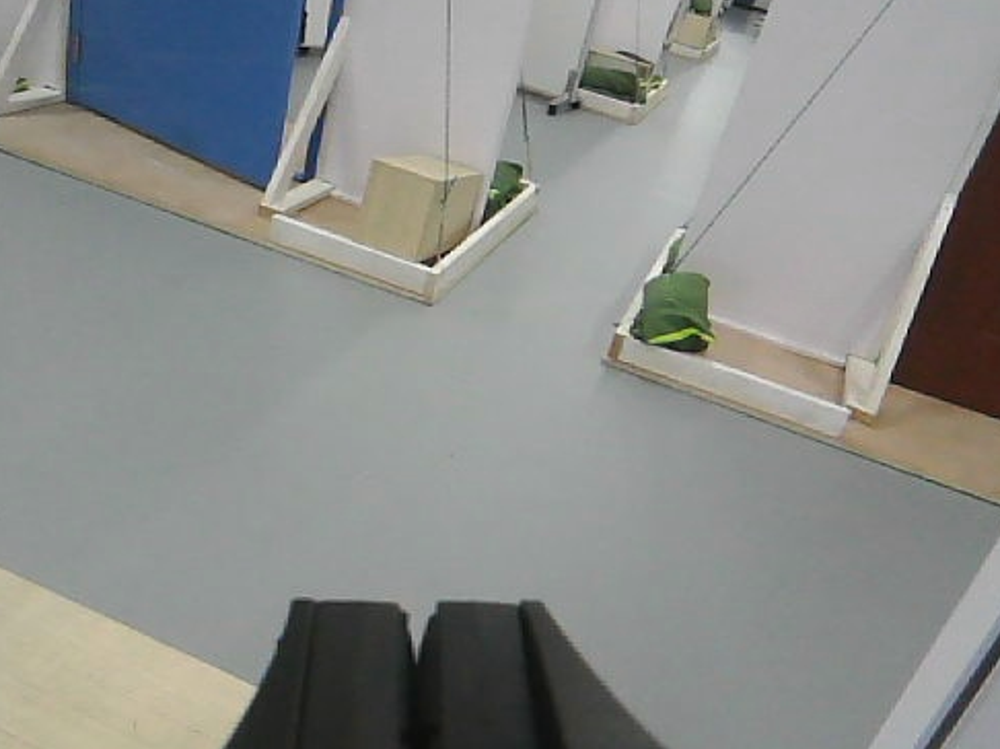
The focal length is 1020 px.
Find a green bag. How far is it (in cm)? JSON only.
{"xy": [671, 319], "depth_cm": 275.7}
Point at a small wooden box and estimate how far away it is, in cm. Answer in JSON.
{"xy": [402, 202], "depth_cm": 290.3}
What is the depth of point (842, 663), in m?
1.894
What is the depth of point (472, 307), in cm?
296.3
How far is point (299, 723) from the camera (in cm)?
8.8
